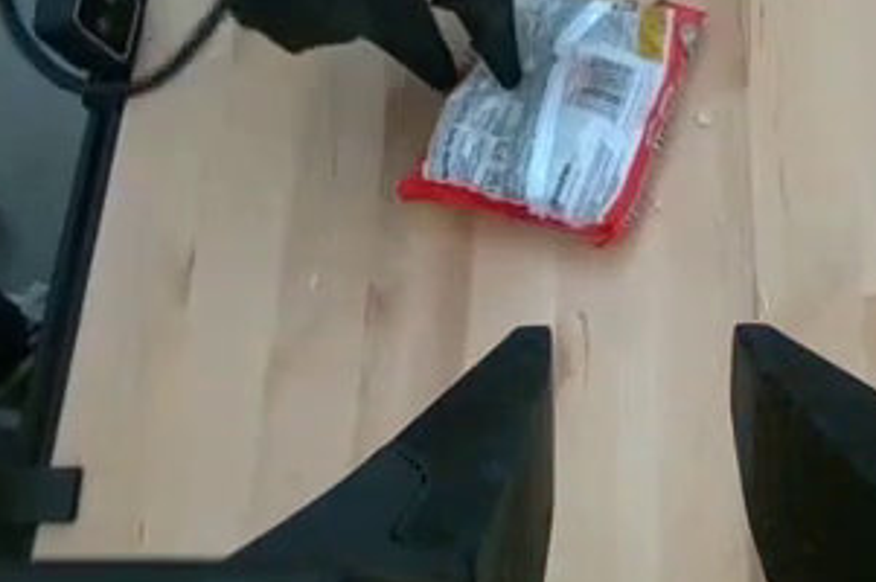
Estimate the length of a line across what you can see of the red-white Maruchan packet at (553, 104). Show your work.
Real size ≈ 10.2 cm
Endpoints: (467, 75), (663, 142)
Apparent size = sqrt((663 - 467)^2 + (142 - 75)^2) = 207 px
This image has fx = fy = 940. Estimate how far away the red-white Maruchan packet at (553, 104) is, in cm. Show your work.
Depth = focal length * real size / apparent size = 940 * 10.2 / 207 = 46.3 cm
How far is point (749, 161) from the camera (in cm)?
45.5
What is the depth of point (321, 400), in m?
0.440
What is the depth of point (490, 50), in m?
0.446
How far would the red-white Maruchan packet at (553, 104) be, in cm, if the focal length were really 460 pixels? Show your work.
Depth = focal length * real size / apparent size = 460 * 10.2 / 207 = 22.7 cm
